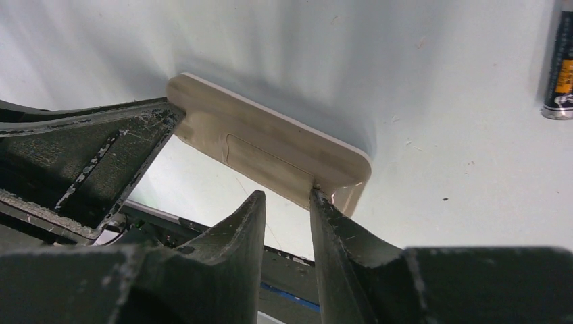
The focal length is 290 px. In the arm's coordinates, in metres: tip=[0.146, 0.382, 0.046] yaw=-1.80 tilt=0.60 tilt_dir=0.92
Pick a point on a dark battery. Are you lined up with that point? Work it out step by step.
Dark battery: at (557, 102)
Going straight down, the gripper lands at: (294, 189)
Offset right in the image ~ 0.086 m
Offset up in the image ~ 0.063 m
Image right, in the arm's axes = (cos(yaw), sin(yaw)) = (cos(-1.80), sin(-1.80)) = (-0.227, -0.974)
Image up, in the arm's axes = (-sin(yaw), cos(yaw)) = (0.974, -0.227)
Move = offset right * image right + offset up * image up = 0.086 * (-0.227, -0.974) + 0.063 * (0.974, -0.227) = (0.042, -0.098) m
Target = tip + move = (0.146, 0.382) + (0.042, -0.098) = (0.188, 0.284) m
Distance to move = sqrt(0.042**2 + (-0.098)**2) = 0.107 m
Lined up (within 0.02 m)? 0.107 >= 0.02, so no
